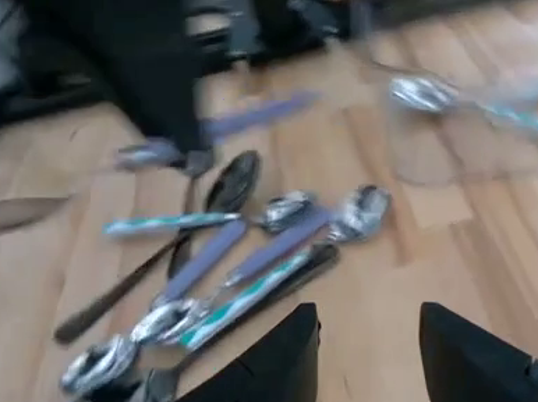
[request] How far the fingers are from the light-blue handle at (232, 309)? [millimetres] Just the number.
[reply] 207
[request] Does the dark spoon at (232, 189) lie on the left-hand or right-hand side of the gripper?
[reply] left
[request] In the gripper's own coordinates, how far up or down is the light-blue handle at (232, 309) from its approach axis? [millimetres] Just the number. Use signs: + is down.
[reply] 92
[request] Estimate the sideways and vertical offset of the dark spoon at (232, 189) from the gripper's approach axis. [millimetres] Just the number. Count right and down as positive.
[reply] -93, 34
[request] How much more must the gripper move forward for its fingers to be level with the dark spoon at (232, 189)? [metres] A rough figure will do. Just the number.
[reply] 0.26
